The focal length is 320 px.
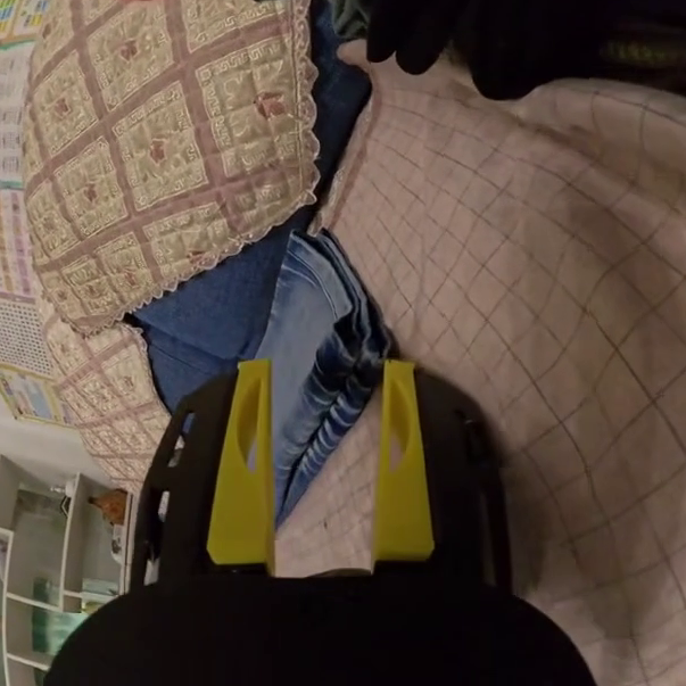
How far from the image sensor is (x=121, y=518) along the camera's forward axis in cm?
165.5

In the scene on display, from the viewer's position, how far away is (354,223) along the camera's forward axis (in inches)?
13.46

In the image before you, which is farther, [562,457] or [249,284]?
[249,284]

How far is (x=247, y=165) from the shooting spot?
380mm

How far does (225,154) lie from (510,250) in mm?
383

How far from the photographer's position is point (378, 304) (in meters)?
0.27

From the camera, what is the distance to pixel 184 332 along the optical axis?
642 mm

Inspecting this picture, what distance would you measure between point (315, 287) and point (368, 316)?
12.7 centimetres

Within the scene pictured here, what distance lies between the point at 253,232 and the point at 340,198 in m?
0.14

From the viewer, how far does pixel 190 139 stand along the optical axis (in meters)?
0.36

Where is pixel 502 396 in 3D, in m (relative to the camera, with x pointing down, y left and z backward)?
(0.025, -0.077, -0.142)

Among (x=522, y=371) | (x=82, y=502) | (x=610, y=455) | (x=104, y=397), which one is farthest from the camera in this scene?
(x=82, y=502)

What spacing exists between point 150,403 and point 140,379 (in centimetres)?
7.4

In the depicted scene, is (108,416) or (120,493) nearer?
(108,416)

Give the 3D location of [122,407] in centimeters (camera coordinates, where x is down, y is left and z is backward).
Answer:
(18.3, 65.6, -80.3)

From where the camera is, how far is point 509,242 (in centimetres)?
15.0

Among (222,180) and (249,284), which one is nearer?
(222,180)

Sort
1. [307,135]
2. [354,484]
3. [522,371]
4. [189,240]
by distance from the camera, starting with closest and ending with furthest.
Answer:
[522,371]
[354,484]
[307,135]
[189,240]

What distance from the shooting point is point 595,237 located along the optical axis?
0.346ft

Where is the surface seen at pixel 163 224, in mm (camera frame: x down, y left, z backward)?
(-190, 281, -440)

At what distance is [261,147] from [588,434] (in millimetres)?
441

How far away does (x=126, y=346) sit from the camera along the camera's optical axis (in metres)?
0.71

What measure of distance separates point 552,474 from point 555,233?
0.350ft
